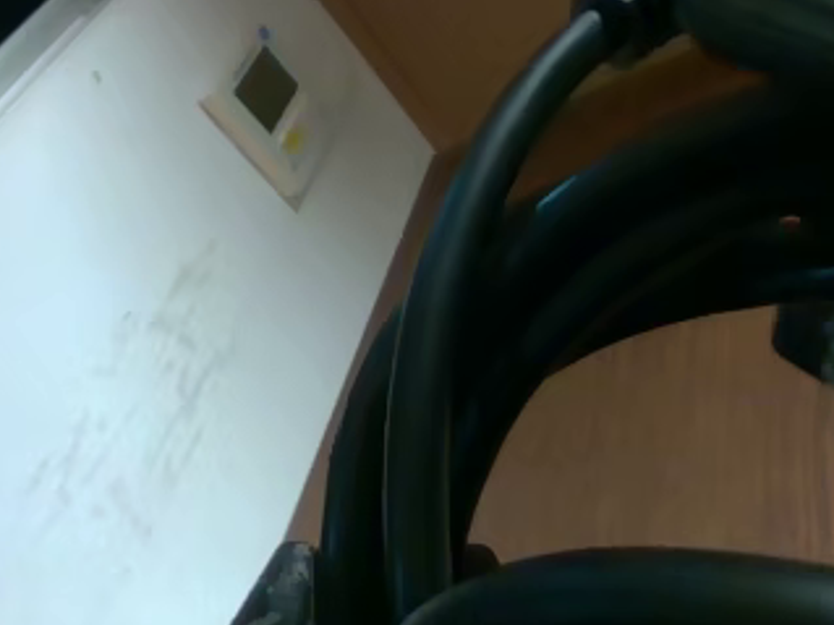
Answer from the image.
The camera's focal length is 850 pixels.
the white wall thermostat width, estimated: 11.3 centimetres
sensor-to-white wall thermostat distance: 77.9 centimetres
